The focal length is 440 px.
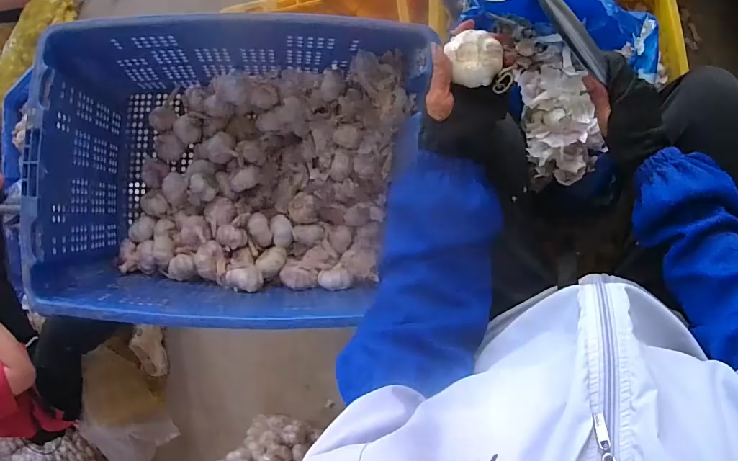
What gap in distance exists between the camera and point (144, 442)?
121.3 centimetres

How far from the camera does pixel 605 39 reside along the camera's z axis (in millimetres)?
458

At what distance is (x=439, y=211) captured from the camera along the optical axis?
391 millimetres

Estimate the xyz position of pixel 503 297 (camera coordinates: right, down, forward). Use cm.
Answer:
(15.1, 7.8, 48.4)

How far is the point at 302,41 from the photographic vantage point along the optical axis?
586mm

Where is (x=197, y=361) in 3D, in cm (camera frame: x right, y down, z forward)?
(-54.0, 41.4, 126.8)

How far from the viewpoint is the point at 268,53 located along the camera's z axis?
2.066ft

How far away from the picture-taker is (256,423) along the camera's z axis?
1074mm

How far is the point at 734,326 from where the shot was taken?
26.7cm

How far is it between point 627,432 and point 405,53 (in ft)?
1.80

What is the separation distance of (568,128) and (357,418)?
40.9 cm

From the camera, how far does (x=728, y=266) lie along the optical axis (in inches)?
11.78

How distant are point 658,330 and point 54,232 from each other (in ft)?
2.33

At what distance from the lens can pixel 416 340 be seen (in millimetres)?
361

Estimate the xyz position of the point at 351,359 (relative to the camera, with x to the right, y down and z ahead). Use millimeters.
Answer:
(-17, 111, 371)
